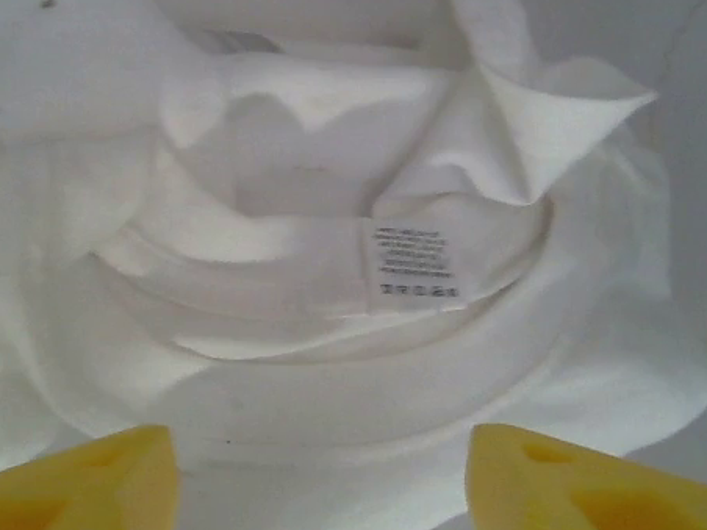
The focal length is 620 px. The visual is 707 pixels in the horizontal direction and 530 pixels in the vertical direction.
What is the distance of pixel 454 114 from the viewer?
183 millimetres

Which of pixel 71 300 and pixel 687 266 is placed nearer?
pixel 71 300

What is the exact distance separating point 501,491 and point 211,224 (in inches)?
3.62

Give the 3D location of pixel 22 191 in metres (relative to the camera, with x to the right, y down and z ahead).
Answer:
(-0.067, -0.015, 0.119)

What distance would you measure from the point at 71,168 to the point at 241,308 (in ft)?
0.178

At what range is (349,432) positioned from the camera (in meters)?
0.166

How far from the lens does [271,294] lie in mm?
157

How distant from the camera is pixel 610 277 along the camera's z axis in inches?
8.54

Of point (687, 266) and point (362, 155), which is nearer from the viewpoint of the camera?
point (362, 155)

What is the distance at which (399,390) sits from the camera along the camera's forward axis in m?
0.173

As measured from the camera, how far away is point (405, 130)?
0.178m

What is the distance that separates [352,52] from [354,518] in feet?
0.481

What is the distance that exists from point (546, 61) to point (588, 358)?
5.59 inches

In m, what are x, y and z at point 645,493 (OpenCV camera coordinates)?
(0.034, 0.026, 0.074)

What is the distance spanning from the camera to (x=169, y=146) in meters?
0.137

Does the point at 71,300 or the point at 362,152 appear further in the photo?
the point at 362,152

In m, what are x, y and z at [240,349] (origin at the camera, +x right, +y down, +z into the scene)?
(-0.028, 0.021, 0.154)

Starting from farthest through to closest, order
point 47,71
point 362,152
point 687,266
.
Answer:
point 687,266 → point 362,152 → point 47,71

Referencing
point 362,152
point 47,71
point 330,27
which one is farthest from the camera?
point 330,27

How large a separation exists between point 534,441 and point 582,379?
121mm

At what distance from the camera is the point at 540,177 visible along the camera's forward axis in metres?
0.182

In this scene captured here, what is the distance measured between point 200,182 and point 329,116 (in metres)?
0.046

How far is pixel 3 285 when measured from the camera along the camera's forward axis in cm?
12.3
